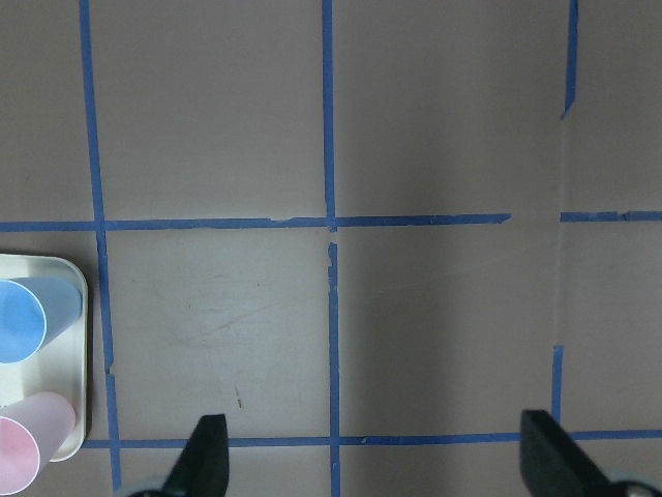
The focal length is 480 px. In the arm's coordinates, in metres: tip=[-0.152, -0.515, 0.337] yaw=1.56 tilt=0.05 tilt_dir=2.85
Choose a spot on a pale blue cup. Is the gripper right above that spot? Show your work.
Pale blue cup: pixel (44, 295)
Where the gripper would land: (344, 282)
Error right in the picture ≈ -0.273 m
Error up in the picture ≈ 0.003 m
Picture right, in the arm's axes = (cos(yaw), sin(yaw)) = (cos(1.56), sin(1.56)) = (0.011, 1.000)
Picture up, in the arm's axes = (-sin(yaw), cos(yaw)) = (-1.000, 0.011)
Move = error right × picture right + error up × picture up = -0.273 × (0.011, 1.000) + 0.003 × (-1.000, 0.011) = (-0.006, -0.273) m
New position = tip + move = (-0.152, -0.515) + (-0.006, -0.273) = (-0.158, -0.788) m
Distance to move = √((-0.006)² + (-0.273)²) = 0.273 m
Lined up (within 0.02 m)? 0.273 ≥ 0.02, so no
